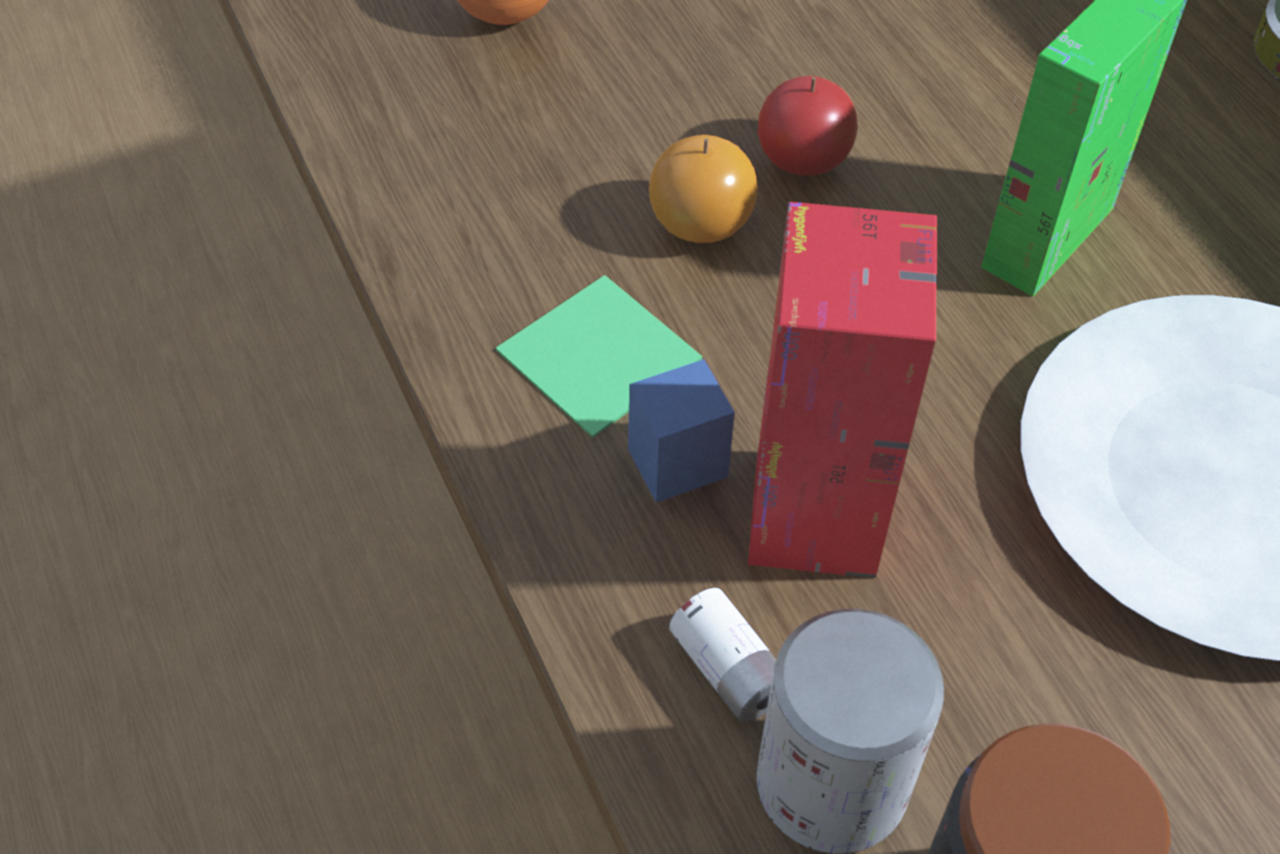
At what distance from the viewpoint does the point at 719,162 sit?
959mm

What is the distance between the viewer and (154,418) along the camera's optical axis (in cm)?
166.2

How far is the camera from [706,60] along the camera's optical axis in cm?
110.3

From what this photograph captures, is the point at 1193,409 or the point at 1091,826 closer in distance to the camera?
the point at 1091,826

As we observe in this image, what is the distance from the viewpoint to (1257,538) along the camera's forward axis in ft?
2.859

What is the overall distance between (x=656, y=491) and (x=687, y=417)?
0.174 ft

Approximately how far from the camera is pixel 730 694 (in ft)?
2.591

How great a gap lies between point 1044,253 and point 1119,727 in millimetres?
289

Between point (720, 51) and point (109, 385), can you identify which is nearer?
point (720, 51)

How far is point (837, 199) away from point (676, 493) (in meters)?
0.252

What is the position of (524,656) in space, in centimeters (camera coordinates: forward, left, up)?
(150.3, 10.8, -21.4)

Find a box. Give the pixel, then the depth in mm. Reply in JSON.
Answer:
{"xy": [1078, 135], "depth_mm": 874}

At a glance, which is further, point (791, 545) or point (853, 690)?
point (791, 545)

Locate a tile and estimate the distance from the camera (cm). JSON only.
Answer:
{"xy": [595, 353], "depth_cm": 94.4}

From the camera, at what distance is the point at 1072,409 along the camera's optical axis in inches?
35.87

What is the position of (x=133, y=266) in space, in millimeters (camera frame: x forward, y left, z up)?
(1788, 562, 178)

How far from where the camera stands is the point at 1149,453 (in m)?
0.904

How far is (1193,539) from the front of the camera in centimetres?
87.0

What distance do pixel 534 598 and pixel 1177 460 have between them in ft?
1.205
